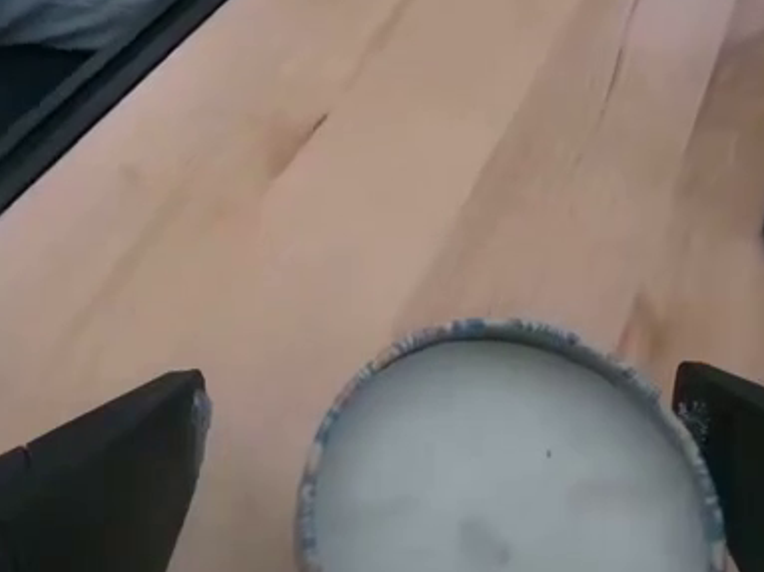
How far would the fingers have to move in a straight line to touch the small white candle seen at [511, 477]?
approx 20mm

